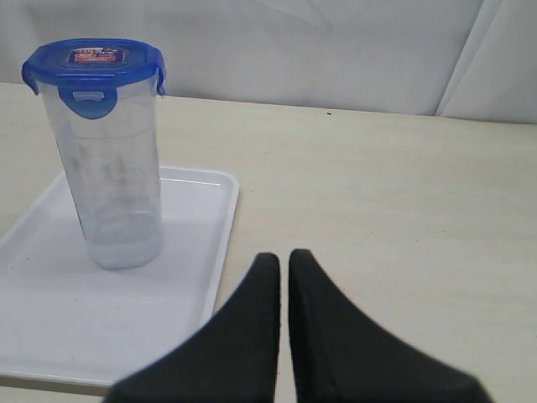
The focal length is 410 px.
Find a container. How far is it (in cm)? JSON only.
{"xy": [99, 86], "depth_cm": 25.7}
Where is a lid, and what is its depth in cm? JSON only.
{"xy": [86, 63], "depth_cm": 27.3}
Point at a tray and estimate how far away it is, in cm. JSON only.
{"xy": [82, 323], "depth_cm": 32.0}
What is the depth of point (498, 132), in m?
0.67
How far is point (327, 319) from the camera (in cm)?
7.7
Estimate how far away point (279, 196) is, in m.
0.48
